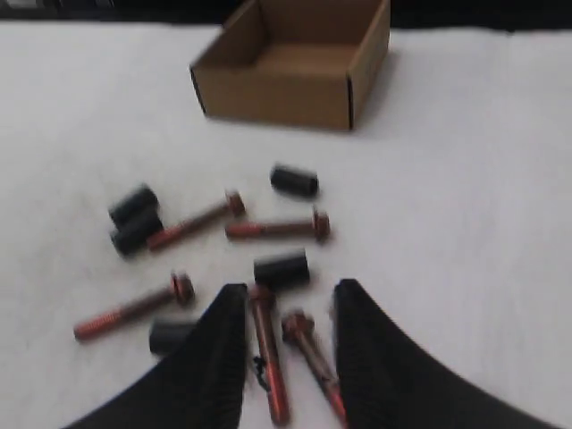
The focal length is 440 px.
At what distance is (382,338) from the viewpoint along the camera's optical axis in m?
0.09

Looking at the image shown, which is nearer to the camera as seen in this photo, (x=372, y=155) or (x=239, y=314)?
(x=239, y=314)

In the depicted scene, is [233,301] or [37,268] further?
[37,268]

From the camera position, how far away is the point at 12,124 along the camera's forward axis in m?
0.37

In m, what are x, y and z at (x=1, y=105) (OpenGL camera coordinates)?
(-0.252, 0.079, -0.387)

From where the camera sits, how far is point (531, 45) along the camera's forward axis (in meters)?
0.35

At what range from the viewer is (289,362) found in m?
0.21

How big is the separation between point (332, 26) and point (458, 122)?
16.0 cm

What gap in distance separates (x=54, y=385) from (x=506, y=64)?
359 mm

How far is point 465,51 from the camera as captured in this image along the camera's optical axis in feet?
1.17

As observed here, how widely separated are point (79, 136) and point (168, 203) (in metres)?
0.12

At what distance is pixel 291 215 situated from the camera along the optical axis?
268 mm

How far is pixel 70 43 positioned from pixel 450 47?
371 mm

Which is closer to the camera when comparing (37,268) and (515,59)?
(37,268)

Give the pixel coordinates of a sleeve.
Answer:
(281, 269)

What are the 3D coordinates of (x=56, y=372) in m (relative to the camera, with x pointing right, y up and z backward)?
(-0.113, -0.086, -0.216)

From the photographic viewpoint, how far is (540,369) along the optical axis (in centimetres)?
19.0

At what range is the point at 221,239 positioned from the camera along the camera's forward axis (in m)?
0.27
